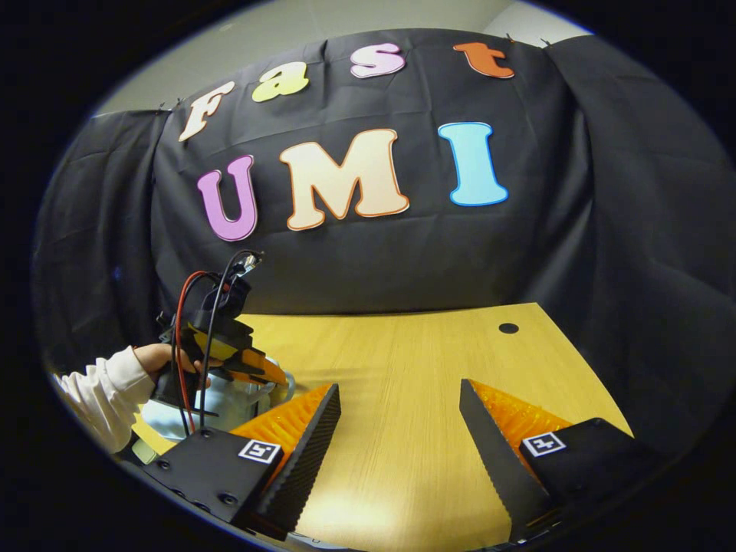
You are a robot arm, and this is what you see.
The bare tabletop at pixel (x=397, y=359) is at a depth of 54.5 cm.
Between the spot at pixel (x=511, y=401) and the spot at pixel (x=523, y=322), the lens is nearest to the spot at pixel (x=511, y=401).
The spot at pixel (x=537, y=353) sits 43.7 cm from the camera.
A straight line from the bare tabletop at pixel (x=397, y=359) to the spot at pixel (x=202, y=198) would be 95.2 cm long.
